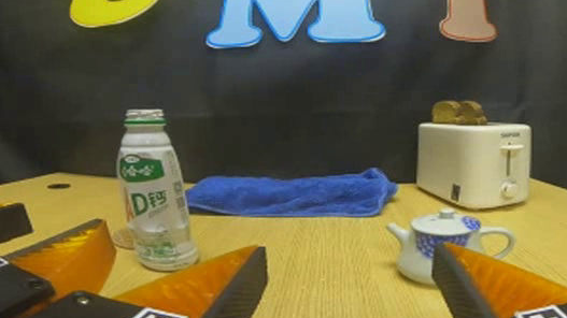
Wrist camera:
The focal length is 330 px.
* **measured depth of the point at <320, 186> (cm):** 54.1
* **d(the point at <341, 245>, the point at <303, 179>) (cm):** 22.5
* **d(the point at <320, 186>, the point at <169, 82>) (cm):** 40.4
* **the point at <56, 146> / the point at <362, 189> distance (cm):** 76.6
